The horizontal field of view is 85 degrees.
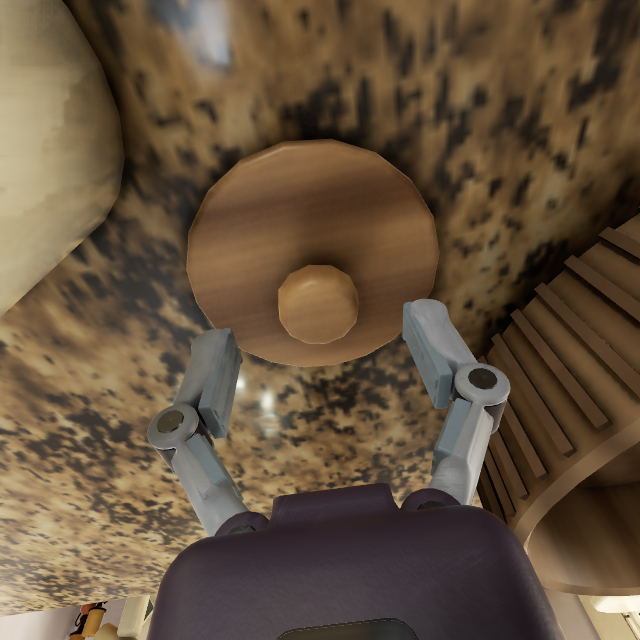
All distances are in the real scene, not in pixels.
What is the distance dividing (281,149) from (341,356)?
10.0cm

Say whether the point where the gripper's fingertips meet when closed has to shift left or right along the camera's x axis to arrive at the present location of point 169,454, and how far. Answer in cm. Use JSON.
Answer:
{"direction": "left", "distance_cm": 3.8}

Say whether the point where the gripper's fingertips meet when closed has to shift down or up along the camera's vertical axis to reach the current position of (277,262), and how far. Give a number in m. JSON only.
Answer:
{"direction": "up", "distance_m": 0.030}

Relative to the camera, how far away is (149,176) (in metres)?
0.127

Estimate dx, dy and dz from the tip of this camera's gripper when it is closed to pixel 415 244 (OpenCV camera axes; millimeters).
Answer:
(39, -37, 22)

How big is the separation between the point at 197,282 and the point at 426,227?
0.096 meters

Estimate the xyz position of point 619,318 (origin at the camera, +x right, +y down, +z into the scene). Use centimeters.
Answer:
(10.5, -0.1, 12.2)

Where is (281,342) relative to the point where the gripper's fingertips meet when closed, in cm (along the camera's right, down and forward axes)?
(-1.9, 0.4, 5.0)

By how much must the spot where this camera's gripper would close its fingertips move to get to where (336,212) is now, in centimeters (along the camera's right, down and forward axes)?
(0.6, -4.7, 1.2)

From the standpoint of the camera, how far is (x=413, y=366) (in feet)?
0.650

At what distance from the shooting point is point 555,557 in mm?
221

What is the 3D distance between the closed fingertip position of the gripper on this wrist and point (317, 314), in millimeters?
12

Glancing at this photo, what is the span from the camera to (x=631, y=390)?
11.0 centimetres

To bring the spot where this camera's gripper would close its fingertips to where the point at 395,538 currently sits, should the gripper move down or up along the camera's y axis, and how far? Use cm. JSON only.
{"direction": "down", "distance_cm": 2.6}

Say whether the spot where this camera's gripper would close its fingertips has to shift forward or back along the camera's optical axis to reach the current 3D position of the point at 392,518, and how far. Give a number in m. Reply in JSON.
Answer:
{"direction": "back", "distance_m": 0.064}

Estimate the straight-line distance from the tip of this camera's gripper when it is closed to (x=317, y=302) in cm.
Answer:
1.4

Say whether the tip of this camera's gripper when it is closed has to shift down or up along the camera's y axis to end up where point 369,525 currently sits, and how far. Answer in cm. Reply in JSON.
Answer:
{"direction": "down", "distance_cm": 2.6}

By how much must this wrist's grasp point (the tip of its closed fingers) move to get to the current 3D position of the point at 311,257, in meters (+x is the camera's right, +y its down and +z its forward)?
(-0.004, -0.032, 0.023)

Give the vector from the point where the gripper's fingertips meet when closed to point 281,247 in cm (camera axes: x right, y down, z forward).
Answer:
(-1.5, -3.6, 1.9)
